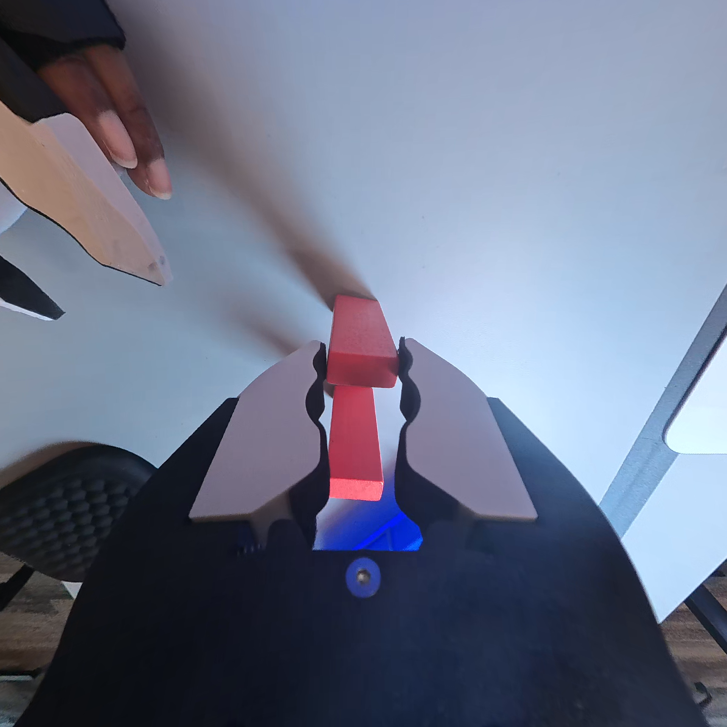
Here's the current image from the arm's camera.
Could you work out the distance between the surface at x=585, y=409 and the surface at x=331, y=495? Answer in m.
Answer: 0.221 meters
I'd like the distance from the camera to the surface at x=84, y=379. Answer in m.
Answer: 0.224 meters
In this picture, how far from the camera is the surface at x=220, y=81? Answer in m.
Answer: 0.150 meters
what is distance of the surface at x=585, y=409 to the camera
Answer in m.
Answer: 0.250 meters
